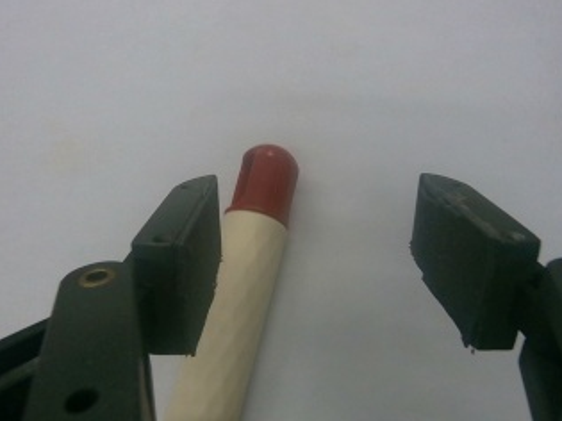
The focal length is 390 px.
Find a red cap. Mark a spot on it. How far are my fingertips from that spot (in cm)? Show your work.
Where the fingertips would meet: pixel (320, 229), depth: about 11.2 cm
Red cap: pixel (266, 182), depth: about 14.0 cm
Forward = object depth - fingertip depth = 14.0 - 11.2 = 2.8 cm
Right of the fingertips: about -1.7 cm
Down from the fingertips: about -1.5 cm
Total distance = sqrt(forward^2 + right^2 + down^2) = sqrt(2.8^2 + (-1.7)^2 + (-1.5)^2) = 3.6 cm
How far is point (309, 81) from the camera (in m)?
0.188
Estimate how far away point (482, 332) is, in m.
0.075
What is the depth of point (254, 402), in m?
0.125
